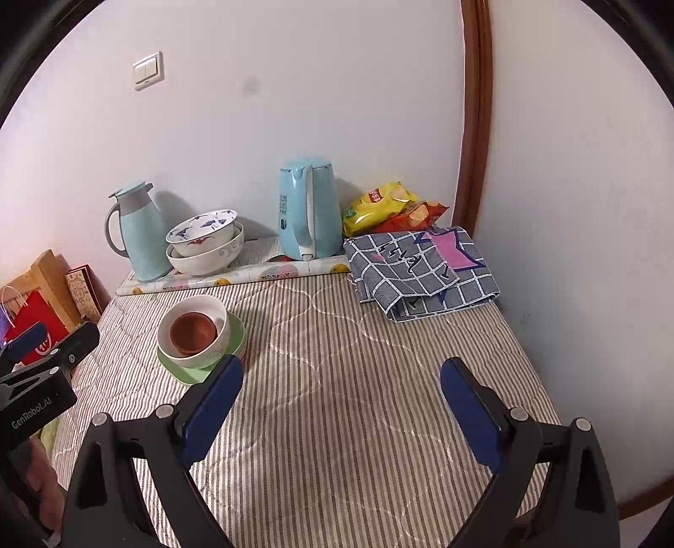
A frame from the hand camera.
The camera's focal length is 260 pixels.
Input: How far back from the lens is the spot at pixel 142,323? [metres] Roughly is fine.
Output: 0.43m
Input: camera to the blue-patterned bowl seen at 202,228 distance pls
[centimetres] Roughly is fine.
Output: 59cm
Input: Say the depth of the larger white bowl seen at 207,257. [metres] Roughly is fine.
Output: 0.47m
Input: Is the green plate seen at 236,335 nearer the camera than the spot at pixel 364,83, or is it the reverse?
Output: The green plate seen at 236,335
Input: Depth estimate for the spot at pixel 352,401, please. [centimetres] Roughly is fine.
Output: 32cm
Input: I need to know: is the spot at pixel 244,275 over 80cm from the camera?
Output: No
